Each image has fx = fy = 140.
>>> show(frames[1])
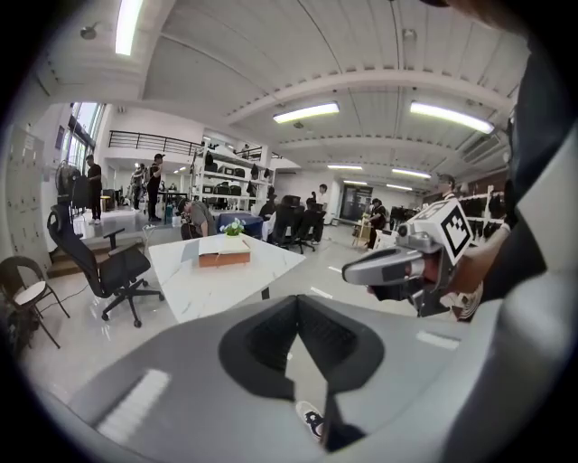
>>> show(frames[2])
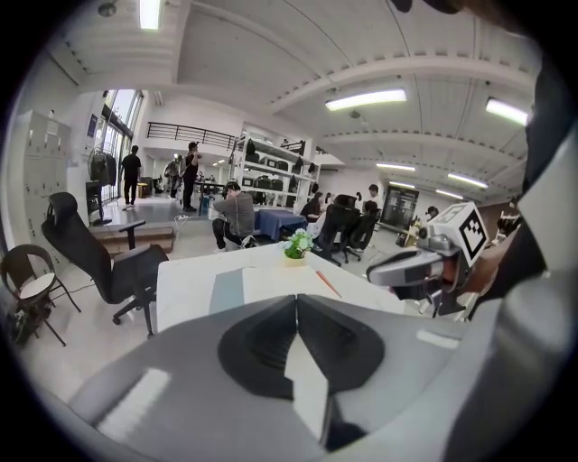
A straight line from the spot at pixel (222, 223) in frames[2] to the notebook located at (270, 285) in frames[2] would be one hundred seventy-two centimetres long.
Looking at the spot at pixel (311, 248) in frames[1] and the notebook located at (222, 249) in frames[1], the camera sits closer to the notebook located at (222, 249) in frames[1].
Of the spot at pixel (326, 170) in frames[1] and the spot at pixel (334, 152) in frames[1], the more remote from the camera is the spot at pixel (326, 170) in frames[1].
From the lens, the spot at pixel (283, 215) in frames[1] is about two hundred nineteen centimetres away.
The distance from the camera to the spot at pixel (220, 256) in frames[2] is fifty-six centimetres.
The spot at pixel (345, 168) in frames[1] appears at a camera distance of four hundred thirty-five centimetres.
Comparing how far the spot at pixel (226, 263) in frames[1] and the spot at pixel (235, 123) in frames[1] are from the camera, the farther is the spot at pixel (235, 123) in frames[1].
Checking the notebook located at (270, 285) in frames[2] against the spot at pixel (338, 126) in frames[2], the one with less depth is the notebook located at (270, 285) in frames[2].
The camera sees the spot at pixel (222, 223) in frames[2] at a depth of one hundred seventy-seven centimetres.
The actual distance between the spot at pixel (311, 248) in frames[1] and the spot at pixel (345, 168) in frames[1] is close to three hundred twenty-three centimetres.
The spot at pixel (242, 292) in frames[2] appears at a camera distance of twenty-nine centimetres.
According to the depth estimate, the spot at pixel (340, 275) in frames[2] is fifty-seven centimetres from the camera.
